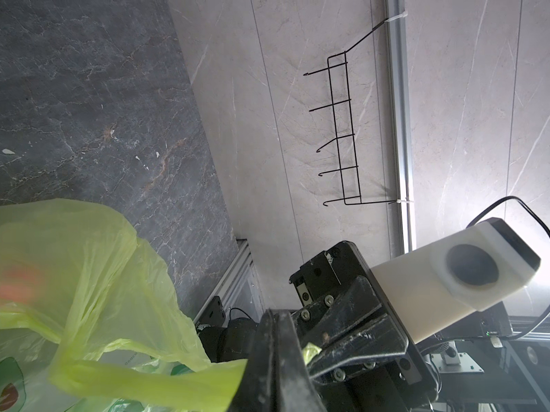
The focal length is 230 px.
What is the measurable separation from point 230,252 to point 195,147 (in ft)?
0.945

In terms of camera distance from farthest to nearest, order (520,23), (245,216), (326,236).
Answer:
(245,216) → (326,236) → (520,23)

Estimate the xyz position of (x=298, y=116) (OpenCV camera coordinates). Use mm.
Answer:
(61, -214, 579)

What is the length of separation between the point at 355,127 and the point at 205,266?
0.478 m

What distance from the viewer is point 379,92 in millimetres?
515

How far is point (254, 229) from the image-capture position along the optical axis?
2.434 ft

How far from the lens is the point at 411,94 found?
0.500 m

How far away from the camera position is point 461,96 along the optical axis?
480 millimetres

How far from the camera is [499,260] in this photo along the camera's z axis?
108 mm

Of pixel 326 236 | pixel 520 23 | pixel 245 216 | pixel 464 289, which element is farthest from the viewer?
pixel 245 216

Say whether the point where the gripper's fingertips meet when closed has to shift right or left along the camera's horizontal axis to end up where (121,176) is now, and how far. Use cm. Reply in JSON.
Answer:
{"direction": "left", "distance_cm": 24.5}

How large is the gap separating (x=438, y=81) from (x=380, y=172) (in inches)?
8.33

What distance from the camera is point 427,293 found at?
14.1 centimetres

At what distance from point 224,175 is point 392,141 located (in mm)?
460

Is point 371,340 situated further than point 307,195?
No

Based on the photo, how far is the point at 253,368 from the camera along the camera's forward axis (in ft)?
0.219

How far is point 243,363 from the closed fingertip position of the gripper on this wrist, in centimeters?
5.4

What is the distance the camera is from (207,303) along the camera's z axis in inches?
21.33

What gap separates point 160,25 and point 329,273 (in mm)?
582

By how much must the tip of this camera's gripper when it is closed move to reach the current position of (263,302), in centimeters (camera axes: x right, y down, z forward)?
(-4.1, 28.1, 75.3)

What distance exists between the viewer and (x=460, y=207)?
0.563 m

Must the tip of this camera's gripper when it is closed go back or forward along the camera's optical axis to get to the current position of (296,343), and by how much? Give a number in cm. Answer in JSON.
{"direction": "back", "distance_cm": 2.1}

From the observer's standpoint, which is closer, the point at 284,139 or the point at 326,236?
the point at 284,139

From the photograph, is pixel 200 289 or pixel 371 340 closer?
pixel 371 340

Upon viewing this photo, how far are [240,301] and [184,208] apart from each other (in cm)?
33.2

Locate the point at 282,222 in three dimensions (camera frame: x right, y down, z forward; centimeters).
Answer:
(2.2, 4.6, 70.7)

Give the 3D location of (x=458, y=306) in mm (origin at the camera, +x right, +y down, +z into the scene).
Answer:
(104, 53, 132)
